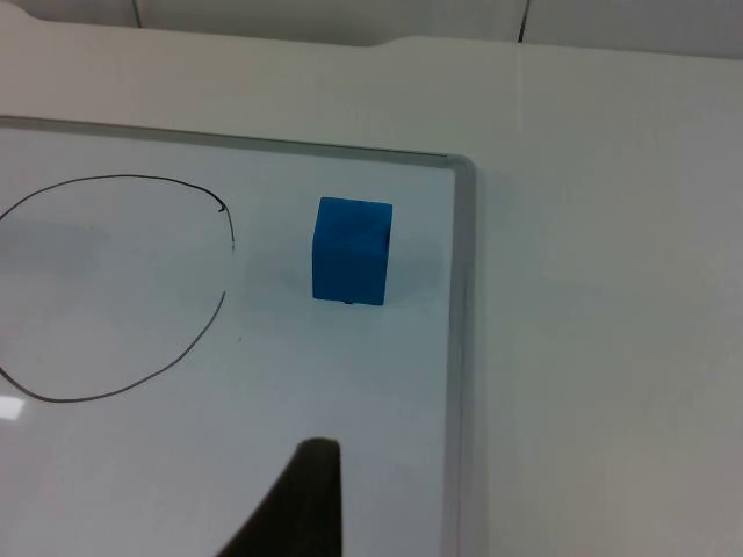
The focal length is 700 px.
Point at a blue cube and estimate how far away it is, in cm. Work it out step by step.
Pixel: (352, 229)
Opposite edges: (345, 302), (354, 201)
Size in the image = √((354 - 345)² + (302 - 201)²) = 101 px
Physical size ≈ 6.8 cm
Distance = focal length · physical size / size in the image = 700 · 6.8 / 101 = 47.1 cm
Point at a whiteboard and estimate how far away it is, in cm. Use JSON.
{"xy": [122, 267], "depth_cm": 49.6}
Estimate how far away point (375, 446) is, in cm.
41.0
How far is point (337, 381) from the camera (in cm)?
43.8
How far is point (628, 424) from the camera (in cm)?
42.9
